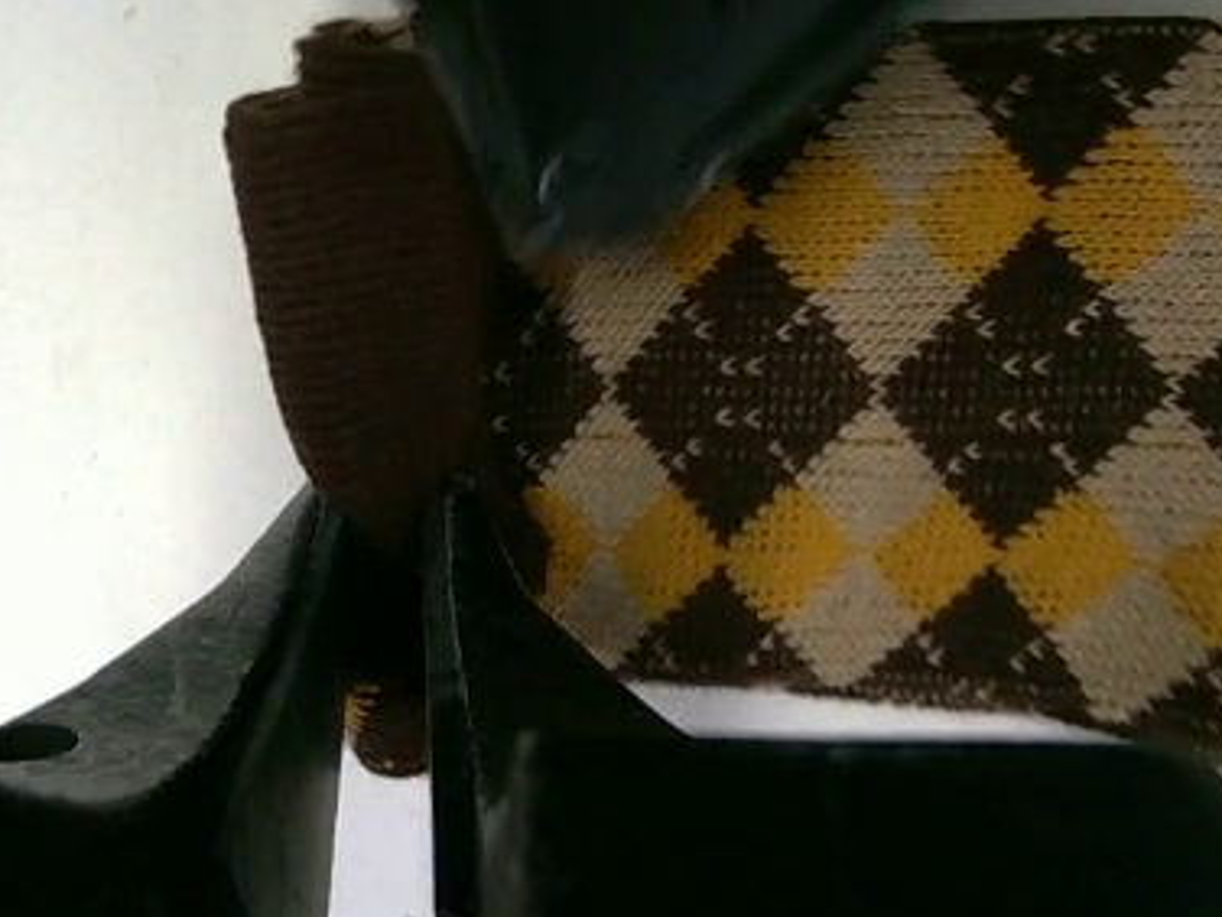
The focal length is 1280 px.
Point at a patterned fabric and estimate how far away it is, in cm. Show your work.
Location: (1035, 395)
Edges: (968, 27), (968, 707)
Apparent size = 707 − 27 = 680 px
Real size ≈ 7.6 cm
Distance from the camera = focal length × real size ÷ apparent size = 1280 × 7.6 ÷ 680 = 14.3 cm
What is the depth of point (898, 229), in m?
0.135
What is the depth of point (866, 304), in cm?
13.8
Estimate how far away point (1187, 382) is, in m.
0.132
